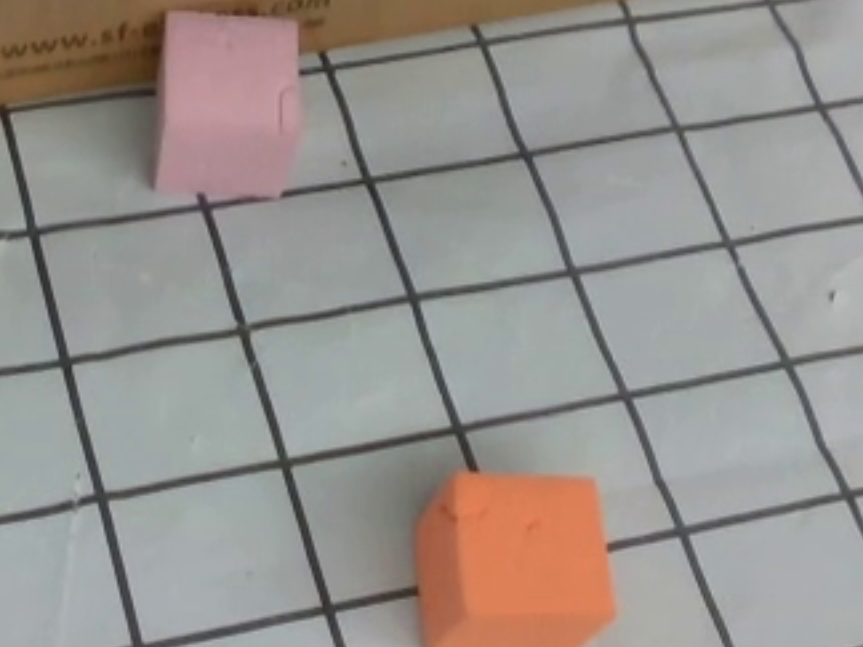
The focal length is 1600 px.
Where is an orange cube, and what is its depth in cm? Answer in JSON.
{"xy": [515, 587], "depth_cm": 36.7}
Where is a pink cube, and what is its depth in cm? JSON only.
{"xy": [233, 67], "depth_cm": 42.5}
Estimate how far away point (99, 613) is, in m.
0.391
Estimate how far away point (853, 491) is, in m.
0.429
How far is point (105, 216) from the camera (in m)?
0.442
